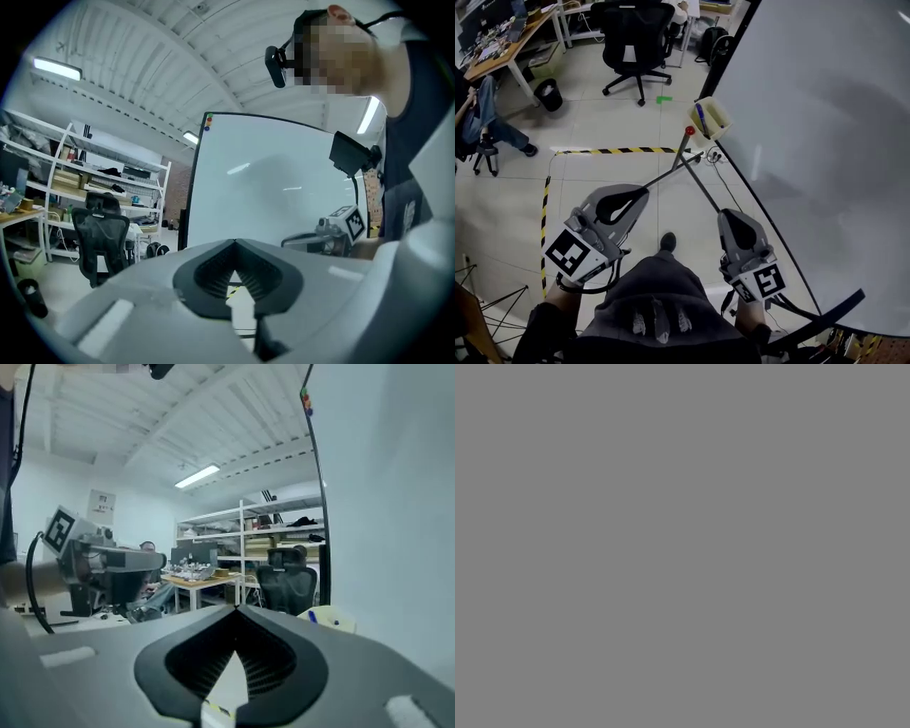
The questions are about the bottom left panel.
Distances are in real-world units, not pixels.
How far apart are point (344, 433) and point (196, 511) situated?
13.285ft

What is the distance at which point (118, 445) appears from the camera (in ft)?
6.88

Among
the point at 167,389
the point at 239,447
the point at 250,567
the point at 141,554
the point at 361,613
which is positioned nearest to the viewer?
the point at 141,554

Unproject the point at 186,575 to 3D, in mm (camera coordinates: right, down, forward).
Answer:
(-567, 411, 2171)

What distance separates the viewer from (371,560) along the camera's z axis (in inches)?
9.21

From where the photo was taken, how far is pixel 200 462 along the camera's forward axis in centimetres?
282.8

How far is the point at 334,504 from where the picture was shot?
0.35 meters

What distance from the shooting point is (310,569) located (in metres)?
1.02

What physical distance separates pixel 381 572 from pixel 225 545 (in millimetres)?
4308

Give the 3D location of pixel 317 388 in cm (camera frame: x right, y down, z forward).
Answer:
(26.0, -45.6, 29.3)

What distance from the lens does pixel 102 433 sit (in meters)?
1.75

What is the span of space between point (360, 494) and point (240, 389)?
187.1cm

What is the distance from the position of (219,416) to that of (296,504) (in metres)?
1.68

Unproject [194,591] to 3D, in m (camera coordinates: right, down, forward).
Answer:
(-0.370, 0.516, 1.778)

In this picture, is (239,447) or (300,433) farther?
(239,447)

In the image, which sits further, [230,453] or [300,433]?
[230,453]

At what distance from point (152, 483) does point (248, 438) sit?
218.8cm

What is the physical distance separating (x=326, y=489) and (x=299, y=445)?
2320mm

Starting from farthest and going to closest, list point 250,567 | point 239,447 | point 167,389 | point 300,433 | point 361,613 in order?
point 250,567, point 239,447, point 300,433, point 167,389, point 361,613

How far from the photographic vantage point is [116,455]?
2362mm

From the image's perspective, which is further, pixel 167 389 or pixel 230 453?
pixel 230 453

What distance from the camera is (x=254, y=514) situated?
9.276 ft

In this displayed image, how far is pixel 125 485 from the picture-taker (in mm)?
2593
